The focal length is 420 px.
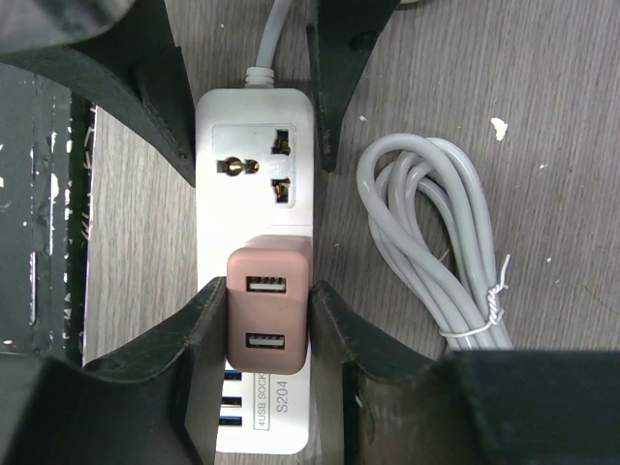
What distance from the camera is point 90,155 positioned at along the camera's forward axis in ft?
0.653

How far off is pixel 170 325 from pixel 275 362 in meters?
0.046

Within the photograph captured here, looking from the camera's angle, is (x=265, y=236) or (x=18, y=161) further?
(x=18, y=161)

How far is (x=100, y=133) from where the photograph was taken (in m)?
0.196

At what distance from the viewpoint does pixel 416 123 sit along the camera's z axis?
199 millimetres

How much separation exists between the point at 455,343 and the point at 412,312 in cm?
2.7

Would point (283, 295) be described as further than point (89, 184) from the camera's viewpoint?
No

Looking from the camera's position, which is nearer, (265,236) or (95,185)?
(265,236)

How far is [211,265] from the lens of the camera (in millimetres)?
173

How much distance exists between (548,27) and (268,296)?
175 millimetres

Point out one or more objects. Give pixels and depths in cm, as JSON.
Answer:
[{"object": "pink two-port USB plug", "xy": [269, 312], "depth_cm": 12.9}]

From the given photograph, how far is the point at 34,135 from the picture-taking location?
194 millimetres

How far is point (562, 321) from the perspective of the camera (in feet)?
0.703

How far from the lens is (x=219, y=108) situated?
0.166 m

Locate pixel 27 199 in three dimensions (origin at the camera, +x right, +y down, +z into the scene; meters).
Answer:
(-0.142, -0.017, 0.198)

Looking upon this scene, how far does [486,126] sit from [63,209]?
208 millimetres

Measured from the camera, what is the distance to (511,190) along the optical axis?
20.5 centimetres

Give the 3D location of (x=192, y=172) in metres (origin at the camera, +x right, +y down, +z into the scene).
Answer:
(-0.051, -0.025, 0.176)
